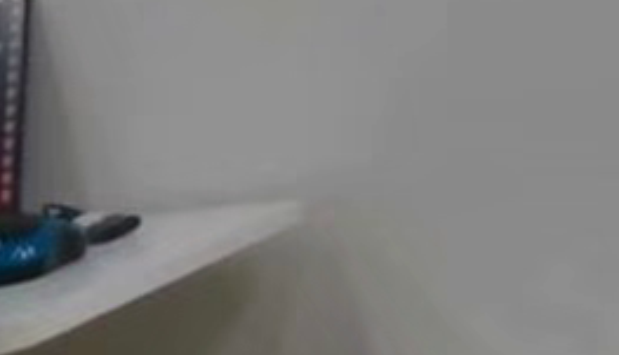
Input: Is distance camera to the point at (603,24) smaller than 1 m? True or false?
Output: true
Input: How far away does the point at (283,38) sit from the point where this was shot (m)?
Output: 0.720 m
Input: From the camera, how far is the point at (314,144) (m)?
Output: 0.725 m
Input: Determine whether the point at (74,245) is located at a distance greater than 0.7 m from the camera. True or false?
Output: false
Input: Any idea how far the point at (227,273) is from the point at (187,217) (m)?
Output: 0.104 m
Input: How far away from the viewer does the point at (187,217) sit (m)?
Output: 0.695 m
